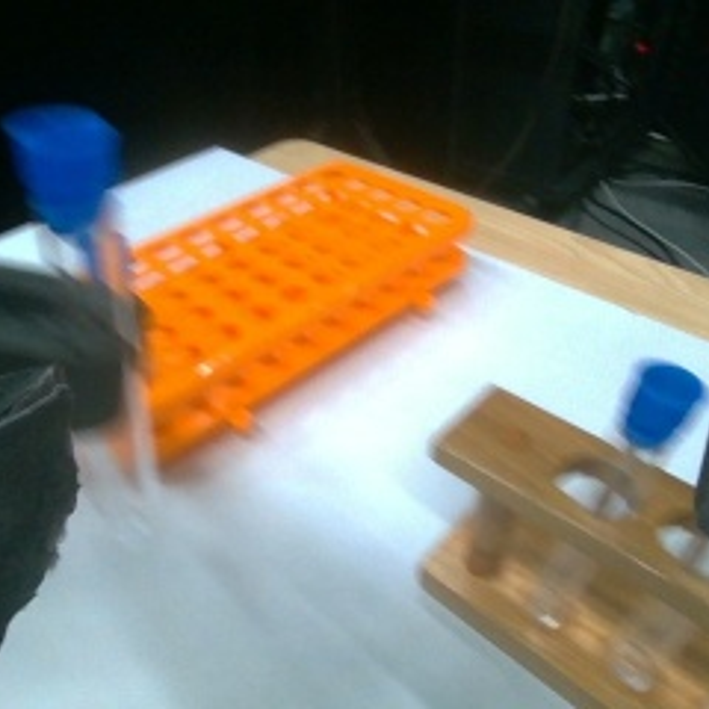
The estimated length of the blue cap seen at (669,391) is 0.8 in.
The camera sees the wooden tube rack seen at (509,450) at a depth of 7.5 in.
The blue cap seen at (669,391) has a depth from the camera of 6.0 in.
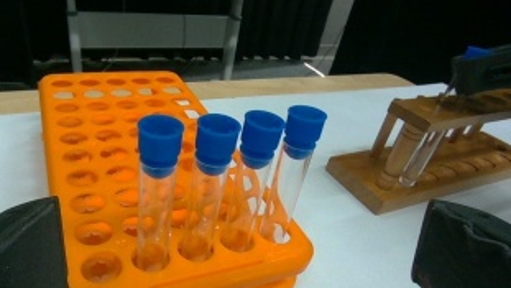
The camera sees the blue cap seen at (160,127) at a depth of 5.0 in.
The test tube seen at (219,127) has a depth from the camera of 5.2 in.
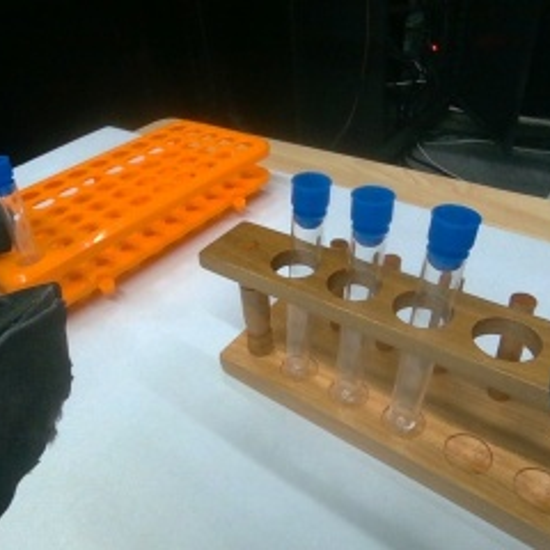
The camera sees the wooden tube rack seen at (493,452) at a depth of 8.5 in.
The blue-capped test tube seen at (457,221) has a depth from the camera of 6.5 in.
